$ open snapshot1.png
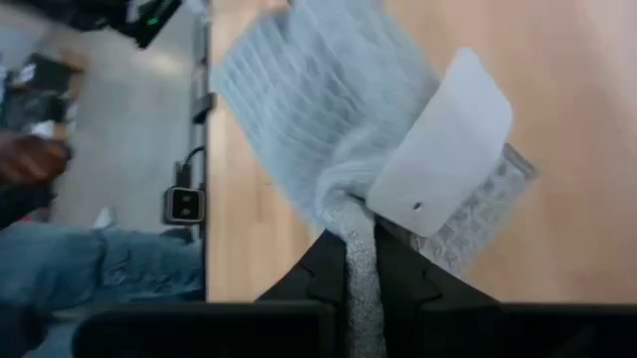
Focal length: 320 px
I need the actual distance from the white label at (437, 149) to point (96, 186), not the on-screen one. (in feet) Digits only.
14.8
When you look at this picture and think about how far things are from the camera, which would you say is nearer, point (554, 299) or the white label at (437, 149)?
white label at (437, 149)
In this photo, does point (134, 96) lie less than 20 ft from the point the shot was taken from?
yes
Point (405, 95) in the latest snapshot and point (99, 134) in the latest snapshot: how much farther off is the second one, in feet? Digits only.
12.8
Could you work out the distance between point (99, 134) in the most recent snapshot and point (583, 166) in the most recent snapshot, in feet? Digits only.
15.9
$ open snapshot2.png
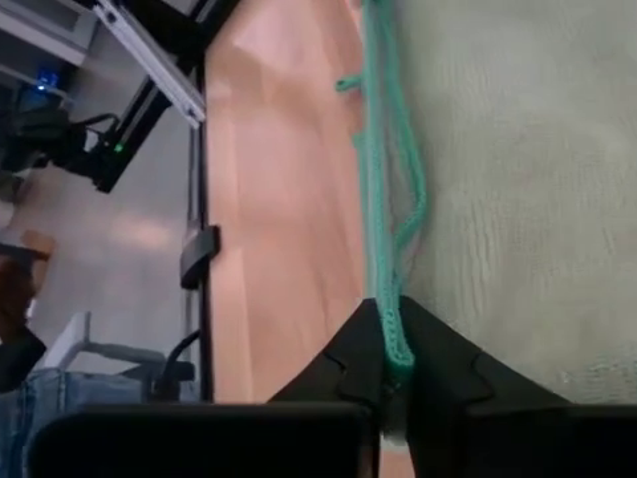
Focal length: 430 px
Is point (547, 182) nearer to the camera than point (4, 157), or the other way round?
point (547, 182)
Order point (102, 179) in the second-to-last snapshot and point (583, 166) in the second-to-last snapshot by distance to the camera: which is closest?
point (583, 166) in the second-to-last snapshot
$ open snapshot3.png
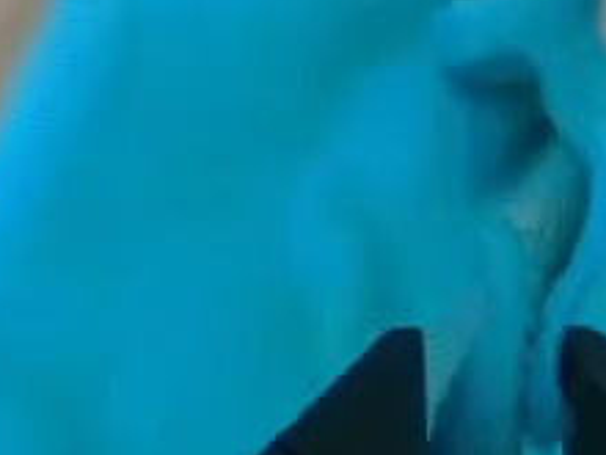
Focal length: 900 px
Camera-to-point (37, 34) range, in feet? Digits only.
0.8
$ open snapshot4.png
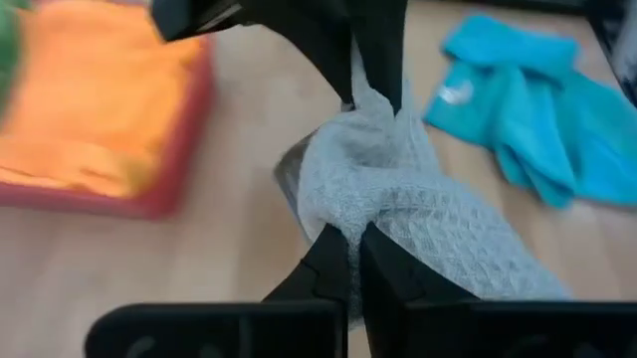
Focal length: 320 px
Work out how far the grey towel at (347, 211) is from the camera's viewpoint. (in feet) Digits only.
0.3
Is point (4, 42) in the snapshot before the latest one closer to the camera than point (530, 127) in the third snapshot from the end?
no
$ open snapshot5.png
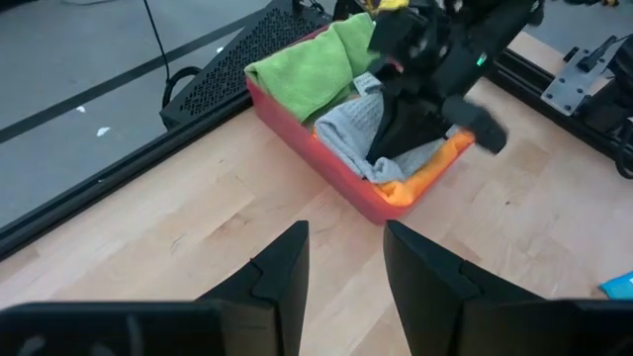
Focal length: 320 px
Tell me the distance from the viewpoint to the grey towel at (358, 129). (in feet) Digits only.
1.1
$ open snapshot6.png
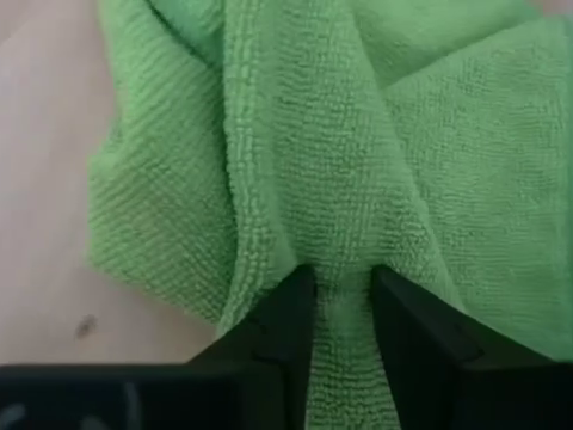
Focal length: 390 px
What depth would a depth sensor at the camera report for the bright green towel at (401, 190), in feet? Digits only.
0.3
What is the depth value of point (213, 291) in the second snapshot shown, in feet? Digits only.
1.1
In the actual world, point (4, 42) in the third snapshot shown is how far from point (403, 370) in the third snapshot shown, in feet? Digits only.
0.6
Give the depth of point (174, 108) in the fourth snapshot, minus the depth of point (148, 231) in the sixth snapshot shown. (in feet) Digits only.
0.5
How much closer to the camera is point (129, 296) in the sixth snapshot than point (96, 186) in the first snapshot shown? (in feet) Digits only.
12.0
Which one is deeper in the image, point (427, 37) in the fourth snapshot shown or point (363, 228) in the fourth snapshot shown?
point (427, 37) in the fourth snapshot shown
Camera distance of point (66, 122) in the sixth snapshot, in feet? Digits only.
0.3
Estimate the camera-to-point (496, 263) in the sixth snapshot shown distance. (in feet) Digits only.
0.4
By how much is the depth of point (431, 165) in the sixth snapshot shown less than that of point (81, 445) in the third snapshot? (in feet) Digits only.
0.2
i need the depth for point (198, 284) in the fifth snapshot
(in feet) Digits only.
1.1
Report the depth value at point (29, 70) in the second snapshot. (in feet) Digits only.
16.9
